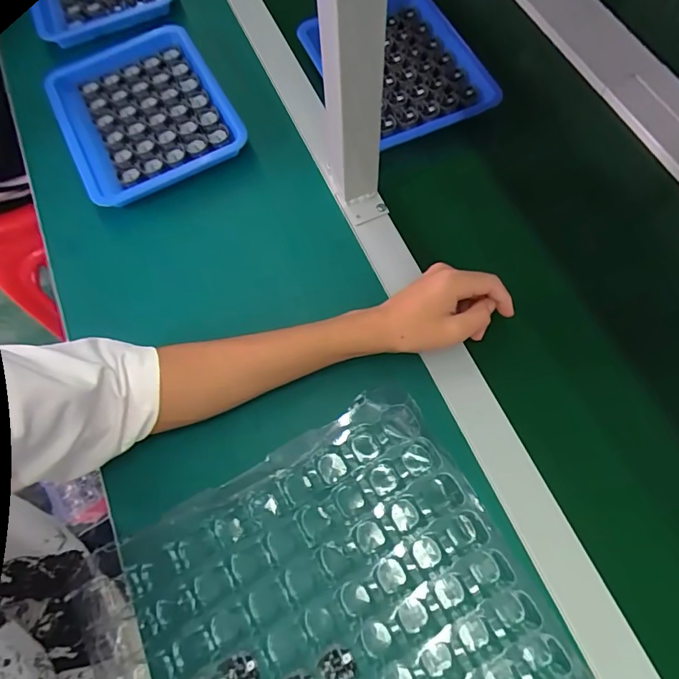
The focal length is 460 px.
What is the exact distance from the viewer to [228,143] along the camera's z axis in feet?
1.627

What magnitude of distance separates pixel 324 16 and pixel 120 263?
0.353 m

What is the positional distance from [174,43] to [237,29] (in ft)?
0.270

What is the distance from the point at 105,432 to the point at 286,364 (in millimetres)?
145

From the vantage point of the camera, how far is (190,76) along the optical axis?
532mm

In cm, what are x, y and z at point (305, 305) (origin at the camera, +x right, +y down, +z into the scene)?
(-3.9, -3.9, 53.8)

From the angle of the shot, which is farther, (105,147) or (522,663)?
(105,147)

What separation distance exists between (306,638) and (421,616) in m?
0.087

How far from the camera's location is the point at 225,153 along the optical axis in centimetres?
49.4

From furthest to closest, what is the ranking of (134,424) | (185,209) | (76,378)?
(185,209)
(134,424)
(76,378)

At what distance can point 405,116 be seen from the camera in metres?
0.531

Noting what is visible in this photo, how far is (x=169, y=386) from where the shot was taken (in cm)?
37.1

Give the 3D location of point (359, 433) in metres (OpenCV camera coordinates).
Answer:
(0.017, 0.079, 0.391)

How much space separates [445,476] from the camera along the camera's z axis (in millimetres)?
373

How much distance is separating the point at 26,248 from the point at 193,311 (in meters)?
0.518

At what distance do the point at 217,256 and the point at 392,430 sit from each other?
26.8cm

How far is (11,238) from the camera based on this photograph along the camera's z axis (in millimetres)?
820

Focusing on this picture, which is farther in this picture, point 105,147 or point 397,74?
point 397,74

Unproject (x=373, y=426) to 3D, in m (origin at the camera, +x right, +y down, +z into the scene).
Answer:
(0.028, 0.073, 0.388)

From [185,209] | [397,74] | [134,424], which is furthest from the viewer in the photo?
[397,74]

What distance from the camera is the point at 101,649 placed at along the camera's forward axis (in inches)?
15.52

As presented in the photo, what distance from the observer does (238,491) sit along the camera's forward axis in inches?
14.82

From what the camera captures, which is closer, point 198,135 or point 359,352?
point 359,352
